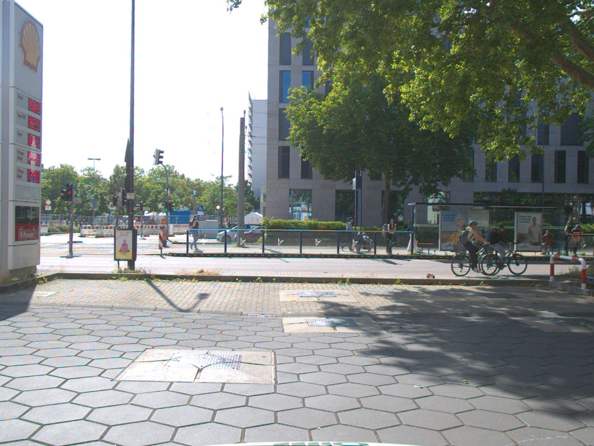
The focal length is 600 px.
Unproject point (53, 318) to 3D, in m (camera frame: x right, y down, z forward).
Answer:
(-3.75, 1.40, 9.19)

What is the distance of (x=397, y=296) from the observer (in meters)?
12.6

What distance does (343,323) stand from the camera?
374 inches

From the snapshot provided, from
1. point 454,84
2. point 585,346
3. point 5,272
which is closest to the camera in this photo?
point 585,346

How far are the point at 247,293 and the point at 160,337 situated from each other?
477cm

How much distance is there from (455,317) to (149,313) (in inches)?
206

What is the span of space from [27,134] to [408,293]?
9444 millimetres

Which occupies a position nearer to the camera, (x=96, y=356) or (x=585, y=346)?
(x=96, y=356)

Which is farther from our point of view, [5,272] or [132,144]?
[132,144]

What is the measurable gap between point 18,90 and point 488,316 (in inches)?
435

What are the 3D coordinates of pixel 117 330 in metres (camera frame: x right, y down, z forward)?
(-2.53, 1.44, 8.40)

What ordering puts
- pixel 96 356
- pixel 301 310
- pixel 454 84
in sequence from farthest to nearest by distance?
pixel 454 84 → pixel 301 310 → pixel 96 356

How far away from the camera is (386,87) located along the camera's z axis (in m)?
21.7

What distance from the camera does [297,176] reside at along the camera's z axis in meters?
65.1

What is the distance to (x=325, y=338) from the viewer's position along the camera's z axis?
331 inches

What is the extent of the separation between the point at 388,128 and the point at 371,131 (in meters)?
1.55

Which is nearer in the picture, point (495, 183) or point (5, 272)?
point (5, 272)

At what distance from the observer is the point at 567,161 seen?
6561 cm

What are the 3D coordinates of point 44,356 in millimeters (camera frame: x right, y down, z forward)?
(-2825, 1428, 6678)

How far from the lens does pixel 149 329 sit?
8723 mm

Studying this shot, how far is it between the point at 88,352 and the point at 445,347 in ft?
14.7

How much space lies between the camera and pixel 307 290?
527 inches

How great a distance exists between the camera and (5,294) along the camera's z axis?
38.0 ft
